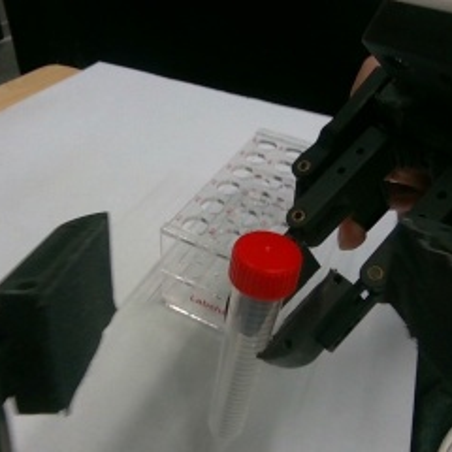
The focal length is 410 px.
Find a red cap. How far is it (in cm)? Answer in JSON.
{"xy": [266, 255], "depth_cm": 12.0}
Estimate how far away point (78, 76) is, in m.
0.596
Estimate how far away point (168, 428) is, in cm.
23.0
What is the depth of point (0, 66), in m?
2.160
